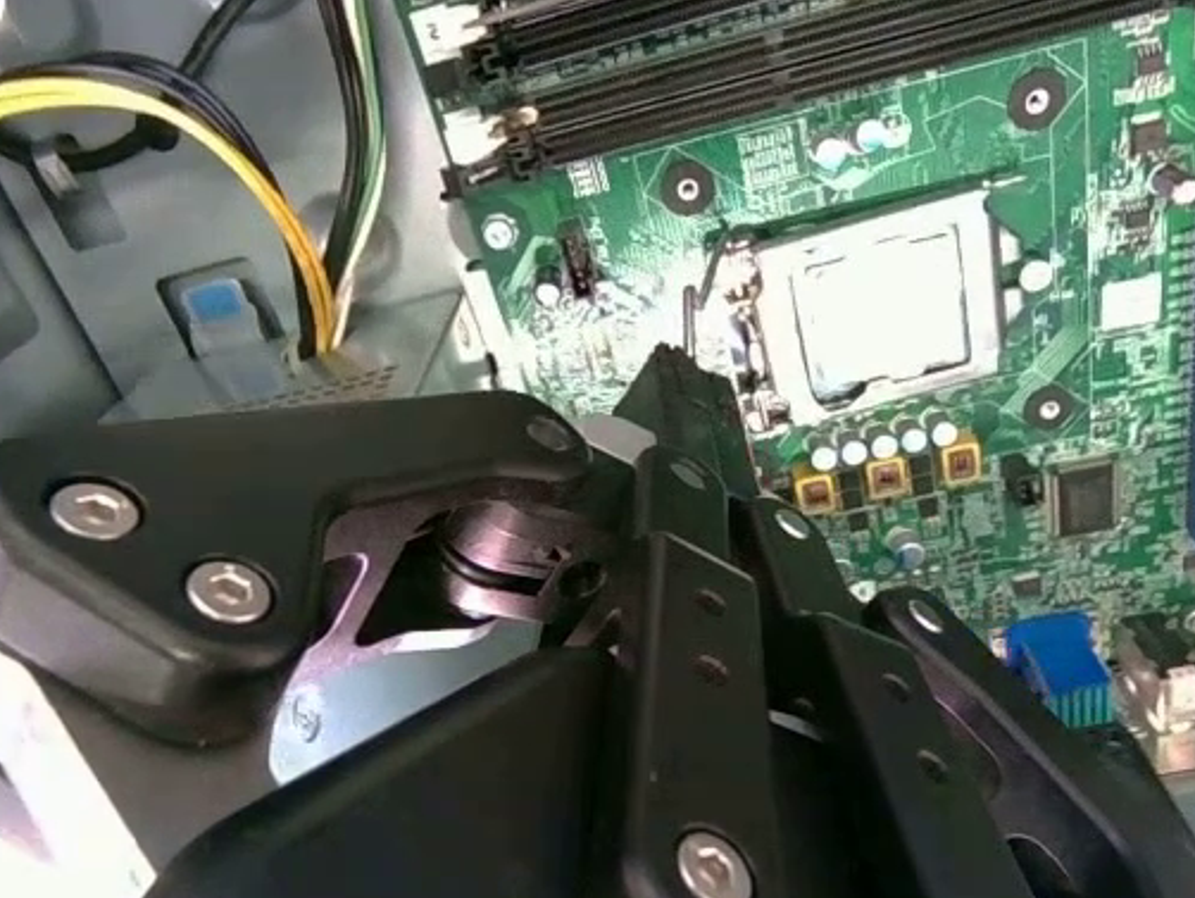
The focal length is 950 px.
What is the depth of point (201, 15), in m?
0.20
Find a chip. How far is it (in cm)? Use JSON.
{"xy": [1084, 489], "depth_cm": 24.3}
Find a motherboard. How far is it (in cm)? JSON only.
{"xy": [927, 165], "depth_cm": 20.5}
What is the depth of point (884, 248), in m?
0.21
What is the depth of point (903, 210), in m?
0.21
